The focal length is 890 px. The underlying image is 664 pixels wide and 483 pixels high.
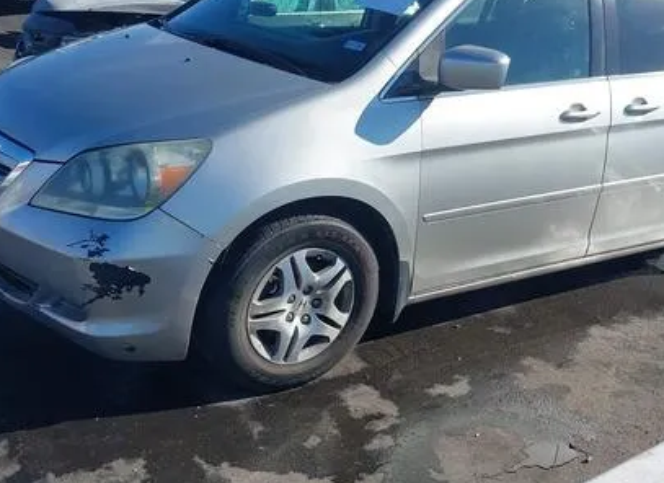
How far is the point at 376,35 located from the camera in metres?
3.70

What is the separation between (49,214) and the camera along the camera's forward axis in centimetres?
319

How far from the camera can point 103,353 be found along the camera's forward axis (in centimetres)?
329

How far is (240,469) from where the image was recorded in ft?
10.3

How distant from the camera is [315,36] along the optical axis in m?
3.92

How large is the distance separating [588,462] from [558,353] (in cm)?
89

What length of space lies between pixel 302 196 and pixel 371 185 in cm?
31

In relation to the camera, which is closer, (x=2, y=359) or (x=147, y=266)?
(x=147, y=266)

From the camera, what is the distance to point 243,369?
3447 mm

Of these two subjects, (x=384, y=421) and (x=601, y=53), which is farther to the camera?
(x=601, y=53)

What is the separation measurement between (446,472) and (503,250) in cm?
119

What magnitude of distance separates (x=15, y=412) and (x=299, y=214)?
4.15 feet

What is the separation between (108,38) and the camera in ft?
14.3

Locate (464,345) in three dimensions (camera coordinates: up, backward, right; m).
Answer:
(-0.48, -4.17, 0.62)

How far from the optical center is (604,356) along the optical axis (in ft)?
13.7

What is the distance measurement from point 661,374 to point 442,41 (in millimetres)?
1829

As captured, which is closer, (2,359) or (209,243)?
(209,243)

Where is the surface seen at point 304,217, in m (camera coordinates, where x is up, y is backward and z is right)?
(0.09, -3.37, -0.10)

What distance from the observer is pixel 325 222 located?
342 centimetres

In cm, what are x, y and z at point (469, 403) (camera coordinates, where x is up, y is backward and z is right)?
(-67, -368, 56)

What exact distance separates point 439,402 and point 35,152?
1847mm
